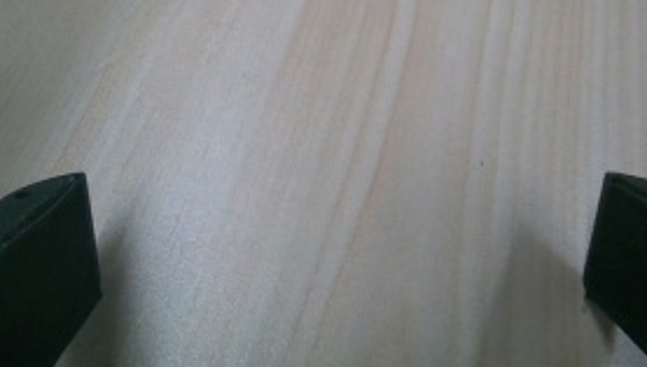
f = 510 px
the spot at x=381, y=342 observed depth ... 9.6 centimetres
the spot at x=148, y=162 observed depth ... 10.7 centimetres
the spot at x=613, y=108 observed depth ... 12.1 centimetres
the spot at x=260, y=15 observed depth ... 12.6 centimetres
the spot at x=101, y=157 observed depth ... 10.7 centimetres
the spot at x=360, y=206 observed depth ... 10.7 centimetres
